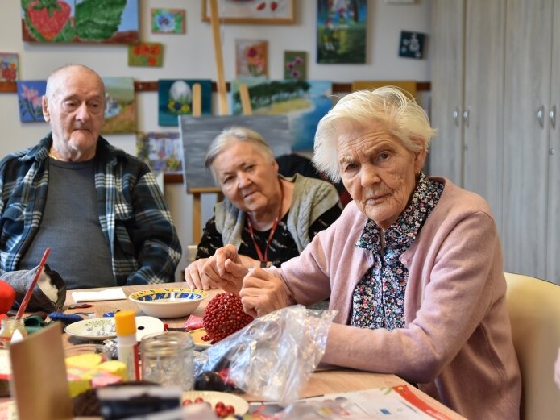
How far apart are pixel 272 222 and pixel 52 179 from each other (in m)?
0.89

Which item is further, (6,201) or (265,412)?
(6,201)

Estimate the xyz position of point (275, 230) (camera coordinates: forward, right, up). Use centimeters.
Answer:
(275, -2, -8)

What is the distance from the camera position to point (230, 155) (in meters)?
2.80

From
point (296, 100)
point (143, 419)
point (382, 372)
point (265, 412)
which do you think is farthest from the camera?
point (296, 100)

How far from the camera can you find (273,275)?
5.71ft

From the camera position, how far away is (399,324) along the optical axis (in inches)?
60.1

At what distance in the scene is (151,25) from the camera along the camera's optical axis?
443 centimetres

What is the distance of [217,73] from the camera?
14.5 feet

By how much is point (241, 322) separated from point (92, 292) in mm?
814

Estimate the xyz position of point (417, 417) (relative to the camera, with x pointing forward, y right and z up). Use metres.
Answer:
(1.04, 0.21, -0.31)

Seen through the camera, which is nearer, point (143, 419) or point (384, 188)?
point (143, 419)

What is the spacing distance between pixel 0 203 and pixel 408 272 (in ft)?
5.51

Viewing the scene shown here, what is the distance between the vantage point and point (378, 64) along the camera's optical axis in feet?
15.8

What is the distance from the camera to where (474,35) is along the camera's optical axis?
4.28 meters

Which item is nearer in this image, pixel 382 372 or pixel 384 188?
pixel 382 372

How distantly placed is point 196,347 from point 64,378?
530 mm

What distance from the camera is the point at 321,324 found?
1200 millimetres

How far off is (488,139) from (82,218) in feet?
8.55

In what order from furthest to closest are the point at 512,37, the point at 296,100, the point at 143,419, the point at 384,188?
the point at 296,100 → the point at 512,37 → the point at 384,188 → the point at 143,419

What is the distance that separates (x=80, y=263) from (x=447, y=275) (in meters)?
1.62

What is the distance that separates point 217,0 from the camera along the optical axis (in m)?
4.48

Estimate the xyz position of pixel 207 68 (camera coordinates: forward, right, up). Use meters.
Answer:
(4.54, -0.48, 0.94)
